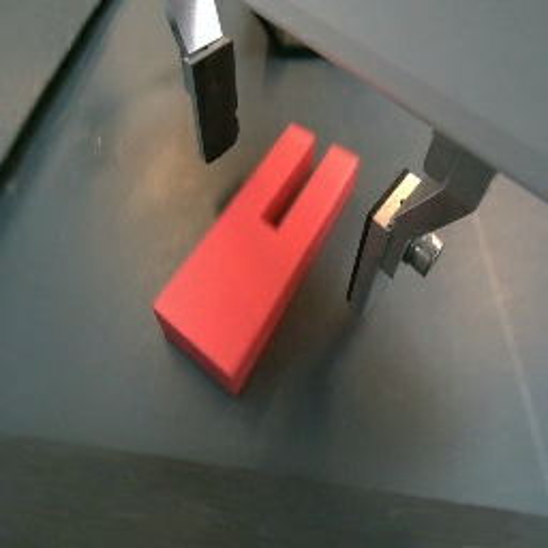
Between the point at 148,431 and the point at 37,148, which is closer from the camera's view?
the point at 148,431

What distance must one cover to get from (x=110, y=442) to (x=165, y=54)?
20.5 centimetres

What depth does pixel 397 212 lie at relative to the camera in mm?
101

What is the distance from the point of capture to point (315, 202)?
0.150 metres

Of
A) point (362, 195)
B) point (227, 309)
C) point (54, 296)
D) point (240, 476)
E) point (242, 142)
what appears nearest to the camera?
point (240, 476)

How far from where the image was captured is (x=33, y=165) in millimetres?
192

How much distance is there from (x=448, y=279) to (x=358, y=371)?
2.16 inches

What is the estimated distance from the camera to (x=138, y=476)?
0.102 metres

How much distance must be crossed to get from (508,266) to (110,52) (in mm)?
273

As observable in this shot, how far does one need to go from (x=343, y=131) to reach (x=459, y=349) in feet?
0.362

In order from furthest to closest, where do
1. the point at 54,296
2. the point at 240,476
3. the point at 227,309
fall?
1. the point at 54,296
2. the point at 227,309
3. the point at 240,476

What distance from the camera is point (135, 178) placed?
184mm

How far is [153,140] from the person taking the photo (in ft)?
0.650

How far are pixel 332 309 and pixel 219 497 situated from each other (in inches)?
2.86

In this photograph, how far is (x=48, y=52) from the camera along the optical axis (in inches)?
8.53

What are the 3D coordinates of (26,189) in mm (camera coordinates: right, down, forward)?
(-133, -35, 183)

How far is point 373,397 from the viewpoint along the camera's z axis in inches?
4.94

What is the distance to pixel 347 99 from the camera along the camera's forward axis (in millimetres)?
208

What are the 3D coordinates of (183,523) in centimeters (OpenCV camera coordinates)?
(-2.2, 4.9, 8.7)

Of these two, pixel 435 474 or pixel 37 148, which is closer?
pixel 435 474

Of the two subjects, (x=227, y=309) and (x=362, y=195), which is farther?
(x=362, y=195)

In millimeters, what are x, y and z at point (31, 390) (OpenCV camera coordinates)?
(-94, 35, 132)

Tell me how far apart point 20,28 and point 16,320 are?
0.152 m
